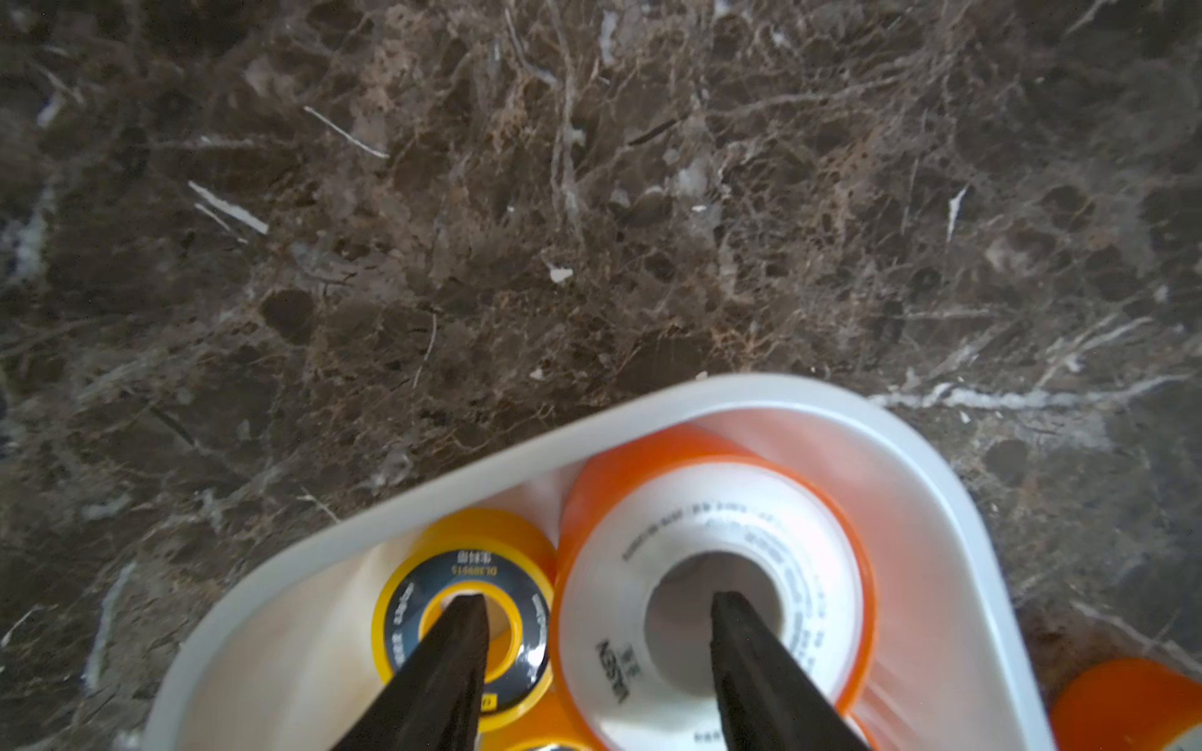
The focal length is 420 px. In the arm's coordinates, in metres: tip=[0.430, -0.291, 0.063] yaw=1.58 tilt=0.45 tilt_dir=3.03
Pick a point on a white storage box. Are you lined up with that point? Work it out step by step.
White storage box: pixel (273, 679)
Spot straight below the gripper: (596, 612)
Error right in the picture: about -0.070 m
Error up in the picture: about -0.010 m
Picture right, in the arm's axes = (cos(yaw), sin(yaw)) = (cos(1.58), sin(1.58)) = (-0.009, 1.000)
Picture up, in the arm's axes = (-sin(yaw), cos(yaw)) = (-1.000, -0.009)
Move = error right * picture right + error up * picture up = -0.070 * (-0.009, 1.000) + (-0.010) * (-1.000, -0.009) = (0.011, -0.070) m
Goal = tip + move = (0.430, -0.291) + (0.011, -0.070) = (0.441, -0.361) m
Length of the move = sqrt(0.011^2 + (-0.070)^2) = 0.071 m
Lined up (within 0.02 m)? 0.071 >= 0.02, so no
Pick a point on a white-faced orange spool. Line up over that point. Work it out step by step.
White-faced orange spool: pixel (690, 520)
Spot straight below the gripper: (596, 612)
Error right in the picture: about 0.019 m
Error up in the picture: about 0.023 m
Picture right, in the arm's axes = (cos(yaw), sin(yaw)) = (cos(1.58), sin(1.58)) = (-0.009, 1.000)
Picture up, in the arm's axes = (-sin(yaw), cos(yaw)) = (-1.000, -0.009)
Move = error right * picture right + error up * picture up = 0.019 * (-0.009, 1.000) + 0.023 * (-1.000, -0.009) = (-0.023, 0.019) m
Goal = tip + move = (0.430, -0.291) + (-0.023, 0.019) = (0.407, -0.272) m
Length of the move = sqrt((-0.023)^2 + 0.019^2) = 0.030 m
Already lined up (within 0.02 m)? 0.030 >= 0.02, so no
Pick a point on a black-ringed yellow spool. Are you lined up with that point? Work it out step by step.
Black-ringed yellow spool: pixel (482, 551)
Spot straight below the gripper: (596, 612)
Error right in the picture: about -0.031 m
Error up in the picture: about 0.003 m
Picture right, in the arm's axes = (cos(yaw), sin(yaw)) = (cos(1.58), sin(1.58)) = (-0.009, 1.000)
Picture up, in the arm's axes = (-sin(yaw), cos(yaw)) = (-1.000, -0.009)
Move = error right * picture right + error up * picture up = -0.031 * (-0.009, 1.000) + 0.003 * (-1.000, -0.009) = (-0.003, -0.031) m
Goal = tip + move = (0.430, -0.291) + (-0.003, -0.031) = (0.427, -0.322) m
Length of the move = sqrt((-0.003)^2 + (-0.031)^2) = 0.031 m
Lined up (within 0.02 m)? 0.031 >= 0.02, so no
